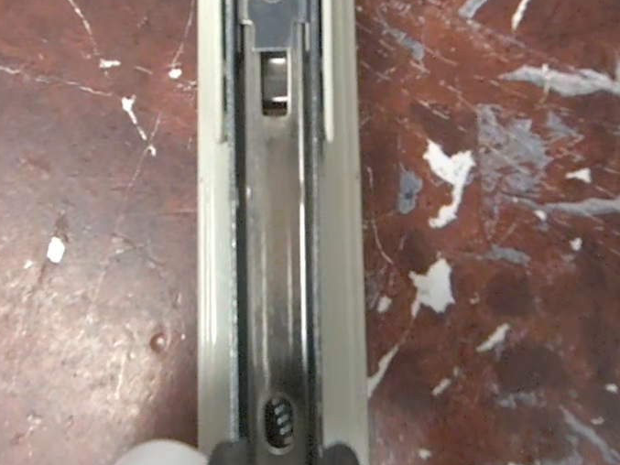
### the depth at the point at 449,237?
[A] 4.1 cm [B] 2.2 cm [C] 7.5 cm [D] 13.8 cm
D

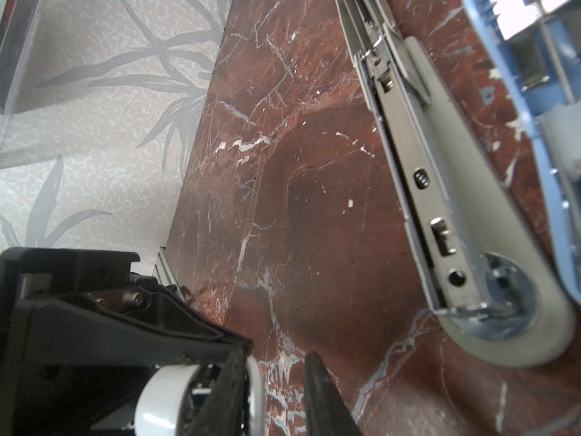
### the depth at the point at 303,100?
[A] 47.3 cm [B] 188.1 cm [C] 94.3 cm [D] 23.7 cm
D

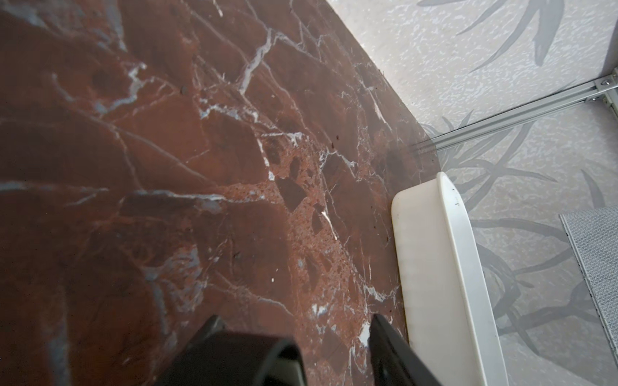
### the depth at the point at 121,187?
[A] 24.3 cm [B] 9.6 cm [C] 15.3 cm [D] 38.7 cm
B

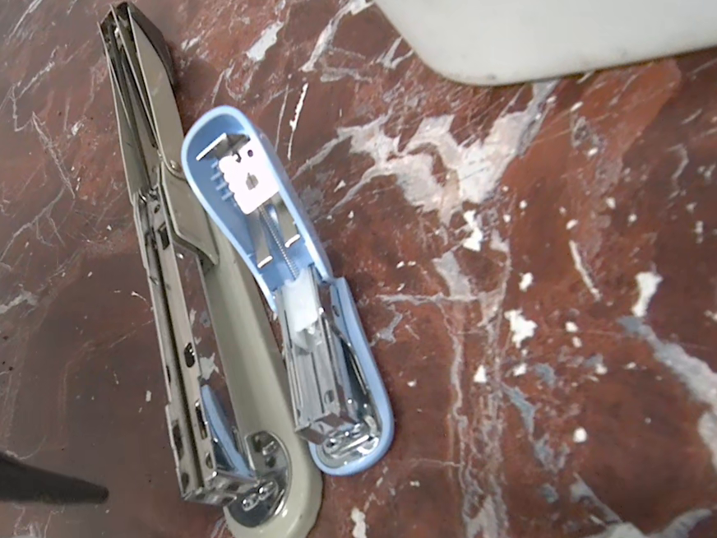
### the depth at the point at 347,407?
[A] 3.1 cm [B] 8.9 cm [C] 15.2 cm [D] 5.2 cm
C

